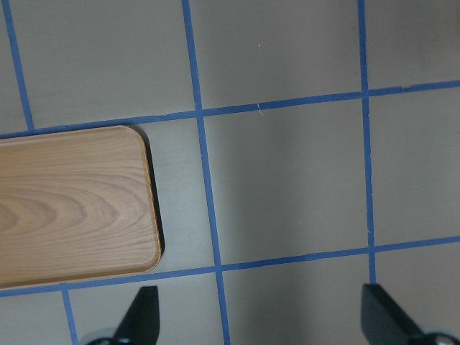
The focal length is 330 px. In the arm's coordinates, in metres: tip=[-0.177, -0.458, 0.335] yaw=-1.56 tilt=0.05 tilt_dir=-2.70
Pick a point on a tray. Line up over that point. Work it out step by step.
Tray: pixel (79, 217)
Going straight down, the gripper lands at: (235, 177)
Error right in the image ≈ -0.234 m
Error up in the image ≈ -0.056 m
Image right, in the arm's axes = (cos(yaw), sin(yaw)) = (cos(-1.56), sin(-1.56)) = (0.011, -1.000)
Image up, in the arm's axes = (-sin(yaw), cos(yaw)) = (1.000, 0.011)
Move = error right * image right + error up * image up = -0.234 * (0.011, -1.000) + (-0.056) * (1.000, 0.011) = (-0.059, 0.233) m
Goal = tip + move = (-0.177, -0.458) + (-0.059, 0.233) = (-0.236, -0.225) m
Distance to move = sqrt((-0.059)^2 + 0.233^2) = 0.240 m
Lined up before the move (within 0.02 m)? 0.240 >= 0.02, so no
